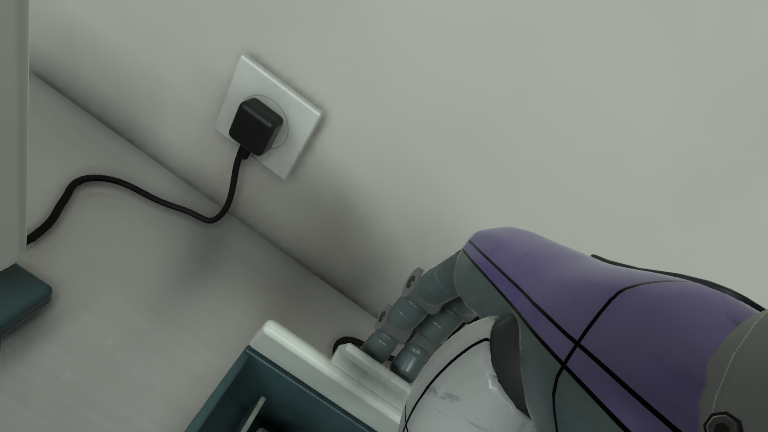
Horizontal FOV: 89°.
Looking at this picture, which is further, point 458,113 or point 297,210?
point 297,210

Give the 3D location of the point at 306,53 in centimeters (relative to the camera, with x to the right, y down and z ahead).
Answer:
(-6.4, -13.3, 32.4)

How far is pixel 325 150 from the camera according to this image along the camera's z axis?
0.36m

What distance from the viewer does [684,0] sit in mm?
239

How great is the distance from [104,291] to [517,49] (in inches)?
14.51

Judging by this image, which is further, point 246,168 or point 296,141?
point 246,168

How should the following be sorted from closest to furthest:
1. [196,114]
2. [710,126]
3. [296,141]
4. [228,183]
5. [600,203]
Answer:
[710,126] → [600,203] → [296,141] → [196,114] → [228,183]

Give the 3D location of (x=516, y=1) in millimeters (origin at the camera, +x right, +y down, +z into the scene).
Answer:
(89, -144, 264)

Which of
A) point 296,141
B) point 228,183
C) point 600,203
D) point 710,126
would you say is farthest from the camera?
point 228,183

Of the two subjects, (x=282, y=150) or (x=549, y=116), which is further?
(x=282, y=150)

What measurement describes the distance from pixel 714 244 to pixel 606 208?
84 mm

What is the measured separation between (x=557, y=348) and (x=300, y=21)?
0.32 metres

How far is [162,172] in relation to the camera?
1.394ft

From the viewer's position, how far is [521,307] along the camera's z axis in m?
0.08

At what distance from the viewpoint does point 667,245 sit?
31.8 cm

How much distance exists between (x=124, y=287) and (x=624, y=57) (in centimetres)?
41.6

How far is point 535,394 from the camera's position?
0.07 metres

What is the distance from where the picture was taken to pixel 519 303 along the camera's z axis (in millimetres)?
86

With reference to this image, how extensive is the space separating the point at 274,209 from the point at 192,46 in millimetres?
168

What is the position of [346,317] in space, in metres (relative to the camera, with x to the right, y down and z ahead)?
(-0.041, 0.111, 0.433)

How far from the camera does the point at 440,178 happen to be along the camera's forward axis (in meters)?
0.35

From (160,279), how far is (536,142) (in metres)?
0.34

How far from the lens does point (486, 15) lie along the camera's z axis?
273 mm
